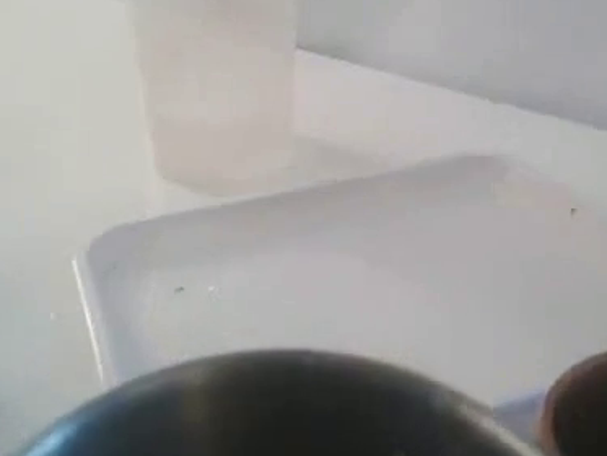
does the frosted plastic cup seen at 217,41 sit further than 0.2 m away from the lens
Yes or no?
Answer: Yes.
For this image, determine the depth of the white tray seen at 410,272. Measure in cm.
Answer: ~37.1 cm.
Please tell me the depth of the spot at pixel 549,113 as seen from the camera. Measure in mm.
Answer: ~523 mm.
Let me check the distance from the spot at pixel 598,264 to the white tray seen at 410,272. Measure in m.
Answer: ~0.086 m.
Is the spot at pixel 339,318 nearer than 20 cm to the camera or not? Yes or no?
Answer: No.
